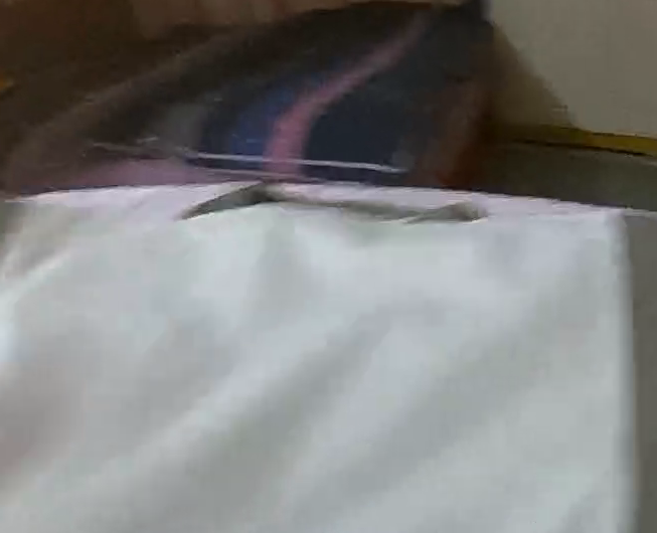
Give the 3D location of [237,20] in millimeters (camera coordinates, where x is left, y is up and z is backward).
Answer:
(510, 1424, -3328)

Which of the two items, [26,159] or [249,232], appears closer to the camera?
[249,232]

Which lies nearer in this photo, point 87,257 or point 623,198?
point 87,257

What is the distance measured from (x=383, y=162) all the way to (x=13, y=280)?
1004 mm

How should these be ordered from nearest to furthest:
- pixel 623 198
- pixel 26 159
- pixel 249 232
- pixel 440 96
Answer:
pixel 249 232 < pixel 440 96 < pixel 26 159 < pixel 623 198

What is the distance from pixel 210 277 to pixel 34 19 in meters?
3.235

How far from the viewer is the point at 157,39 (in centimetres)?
311.2

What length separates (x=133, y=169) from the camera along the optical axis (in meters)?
1.519

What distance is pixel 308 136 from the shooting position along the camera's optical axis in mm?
1343

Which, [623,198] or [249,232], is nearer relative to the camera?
[249,232]

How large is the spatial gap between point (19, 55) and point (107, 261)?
3036 mm

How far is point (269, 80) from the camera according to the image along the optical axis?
1.690 metres

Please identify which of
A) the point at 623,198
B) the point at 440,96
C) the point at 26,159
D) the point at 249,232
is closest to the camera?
the point at 249,232

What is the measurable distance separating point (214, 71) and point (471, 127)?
82.6 cm

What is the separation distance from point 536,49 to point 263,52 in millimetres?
1088

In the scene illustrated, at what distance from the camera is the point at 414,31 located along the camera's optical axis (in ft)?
7.115

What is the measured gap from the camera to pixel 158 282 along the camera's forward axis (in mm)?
281

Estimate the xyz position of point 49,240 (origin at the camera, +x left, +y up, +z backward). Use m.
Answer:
(0.163, 0.021, -0.340)

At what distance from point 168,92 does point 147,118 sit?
25.1cm

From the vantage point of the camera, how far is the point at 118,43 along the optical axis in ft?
10.877

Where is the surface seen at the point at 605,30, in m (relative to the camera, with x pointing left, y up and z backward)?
(-1.066, 0.989, -2.175)

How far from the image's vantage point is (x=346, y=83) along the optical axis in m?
1.557

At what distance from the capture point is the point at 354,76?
5.275ft
